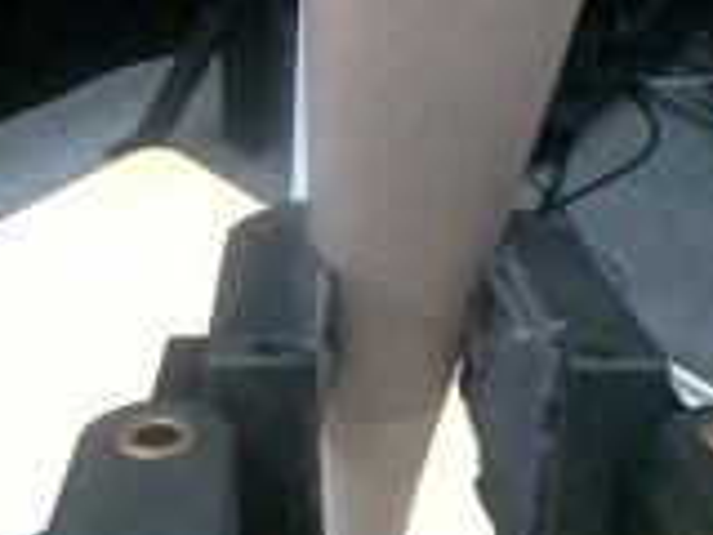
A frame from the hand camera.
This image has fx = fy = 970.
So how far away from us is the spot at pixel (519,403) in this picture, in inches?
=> About 3.3 in
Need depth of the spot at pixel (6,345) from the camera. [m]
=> About 0.526 m
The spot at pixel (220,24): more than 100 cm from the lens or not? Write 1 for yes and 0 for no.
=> 1
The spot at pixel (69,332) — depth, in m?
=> About 0.537 m
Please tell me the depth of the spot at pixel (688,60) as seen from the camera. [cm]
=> About 200.7 cm
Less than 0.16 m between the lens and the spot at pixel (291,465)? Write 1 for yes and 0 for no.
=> 1
